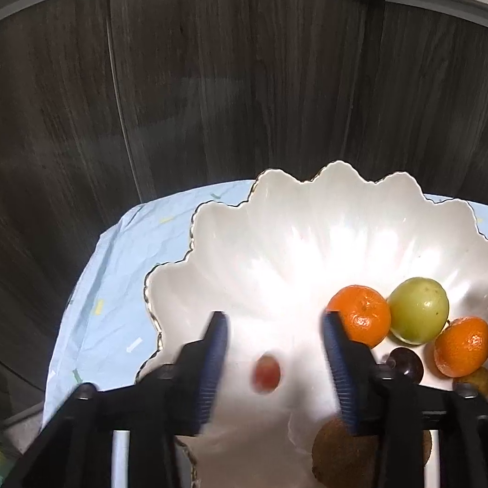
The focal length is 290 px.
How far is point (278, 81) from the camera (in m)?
0.39
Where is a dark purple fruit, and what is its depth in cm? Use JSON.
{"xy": [407, 363], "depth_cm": 15.4}
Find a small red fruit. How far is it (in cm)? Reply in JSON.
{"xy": [267, 373], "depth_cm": 16.9}
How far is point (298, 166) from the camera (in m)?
0.54
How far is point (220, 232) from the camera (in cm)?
19.1
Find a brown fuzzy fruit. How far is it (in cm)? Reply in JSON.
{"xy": [341, 463], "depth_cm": 10.0}
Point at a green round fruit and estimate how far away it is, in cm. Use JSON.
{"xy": [418, 309], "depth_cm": 16.7}
